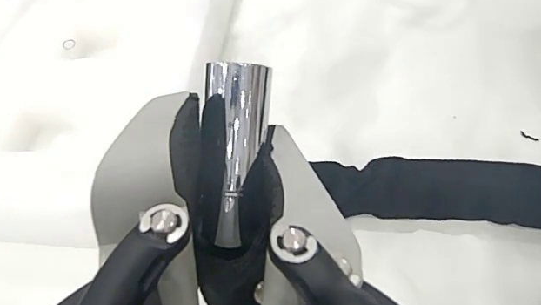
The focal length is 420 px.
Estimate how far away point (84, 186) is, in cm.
22.8
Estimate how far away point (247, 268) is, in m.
0.11
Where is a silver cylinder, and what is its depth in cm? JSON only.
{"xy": [238, 89], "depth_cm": 11.6}
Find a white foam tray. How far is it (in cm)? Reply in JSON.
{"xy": [14, 130], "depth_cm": 28.4}
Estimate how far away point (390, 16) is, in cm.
34.4
